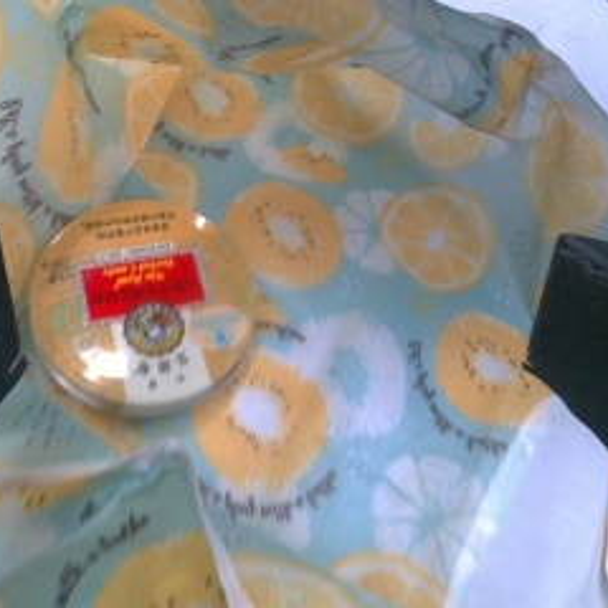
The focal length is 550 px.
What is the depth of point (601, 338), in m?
0.076
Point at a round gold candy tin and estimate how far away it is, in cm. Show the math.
Position in the image: (140, 279)
Endpoints: (31, 309), (252, 309)
Size in the image = 252 - 31 = 221 px
Real size ≈ 6.8 cm
Depth = focal length * real size / size in the image = 550 * 6.8 / 221 = 16.9 cm
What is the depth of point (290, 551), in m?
0.166
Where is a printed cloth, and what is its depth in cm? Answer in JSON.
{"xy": [391, 145], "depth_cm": 25.0}
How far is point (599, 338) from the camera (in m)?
0.077
